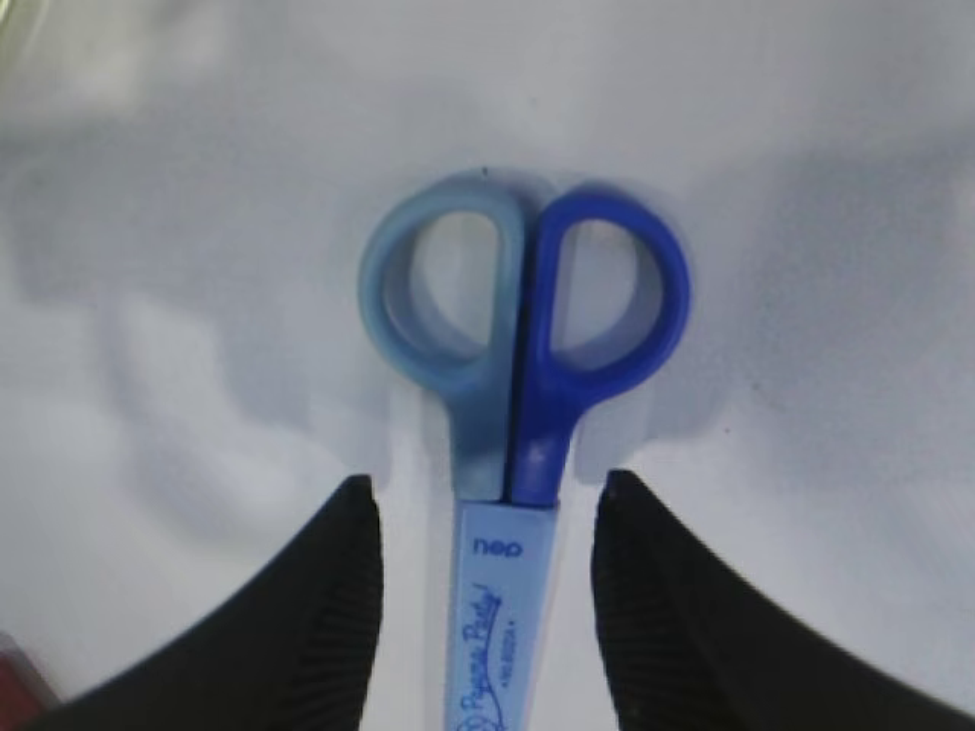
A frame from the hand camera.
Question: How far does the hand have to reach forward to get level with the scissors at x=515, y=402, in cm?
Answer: 1.2 centimetres

